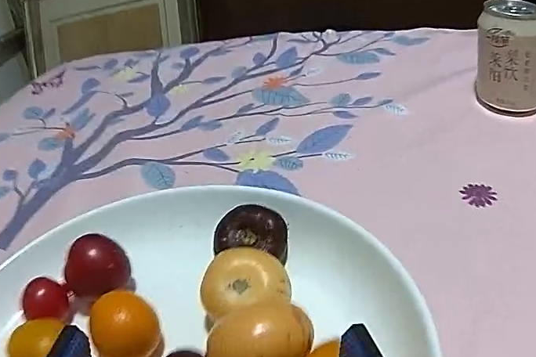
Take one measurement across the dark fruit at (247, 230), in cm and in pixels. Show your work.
Actual size ≈ 3.9 cm
Endpoints: (216, 226), (287, 236)
Size in pixels = √((287 − 216)² + (236 − 226)²) = 72 px
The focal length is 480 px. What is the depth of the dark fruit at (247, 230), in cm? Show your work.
Distance from the camera = focal length × actual size ÷ size in pixels = 480 × 3.9 ÷ 72 = 26.0 cm
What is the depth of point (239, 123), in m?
0.435
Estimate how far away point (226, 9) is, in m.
1.279
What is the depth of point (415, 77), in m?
0.431
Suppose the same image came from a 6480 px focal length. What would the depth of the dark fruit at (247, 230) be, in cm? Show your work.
Distance from the camera = focal length × actual size ÷ size in pixels = 6480 × 3.9 ÷ 72 = 351.0 cm
